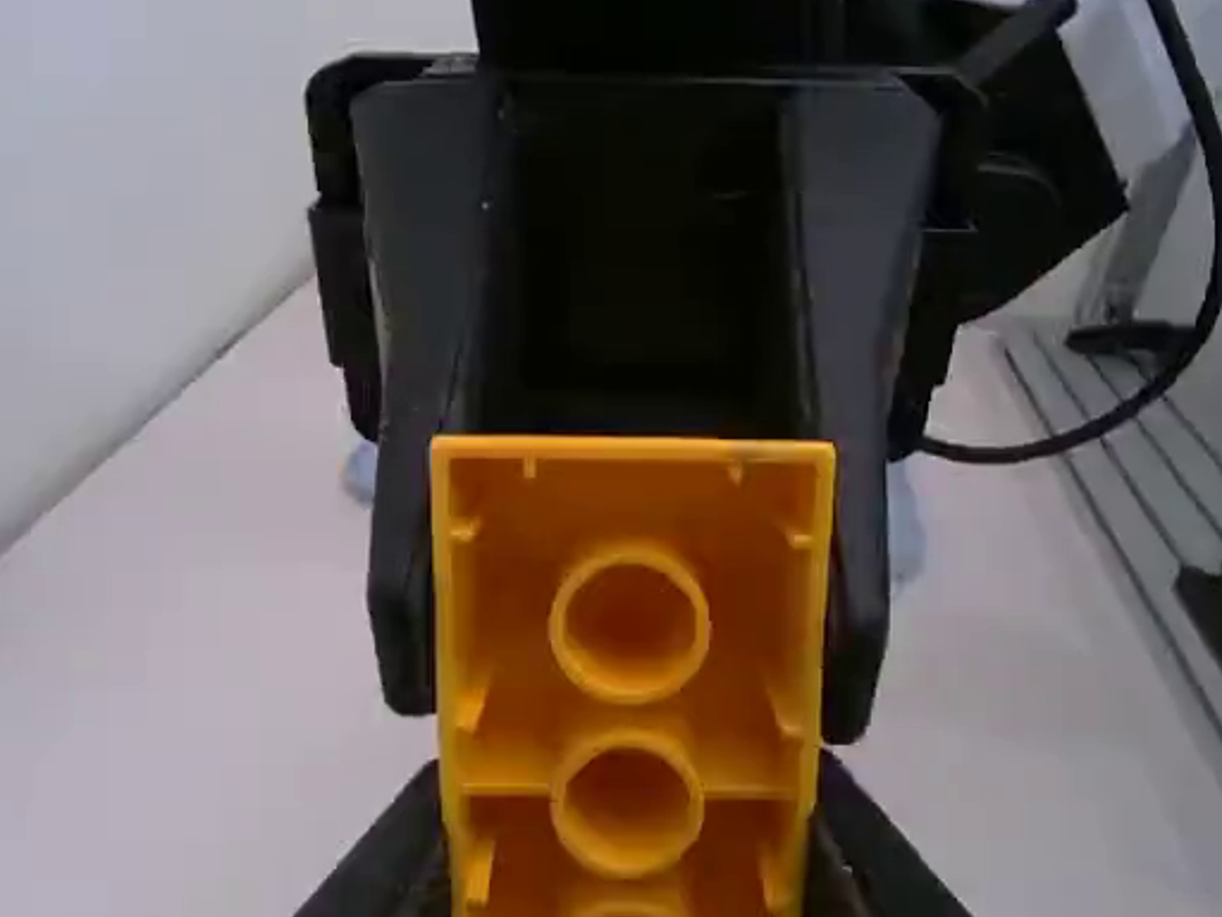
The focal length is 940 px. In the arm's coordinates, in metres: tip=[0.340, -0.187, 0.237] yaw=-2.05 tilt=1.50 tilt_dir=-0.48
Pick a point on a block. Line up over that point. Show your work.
Block: pixel (628, 619)
Spot straight below the gripper: (629, 806)
Offset right in the picture ~ 0.000 m
Offset up in the picture ~ -0.001 m
Picture right, in the arm's axes = (cos(yaw), sin(yaw)) = (cos(-2.05), sin(-2.05)) = (-0.461, -0.887)
Picture up, in the arm's axes = (-sin(yaw), cos(yaw)) = (0.887, -0.461)
Move = offset right * picture right + offset up * picture up = 0.000 * (-0.461, -0.887) + (-0.001) * (0.887, -0.461) = (-0.001, 0.000) m
Goal = tip + move = (0.340, -0.187) + (-0.001, 0.000) = (0.339, -0.187) m
Distance to move = sqrt((-0.001)**2 + 0.000**2) = 0.001 m
Lined up to begin with (within 0.02 m)? 0.001 < 0.02, so yes
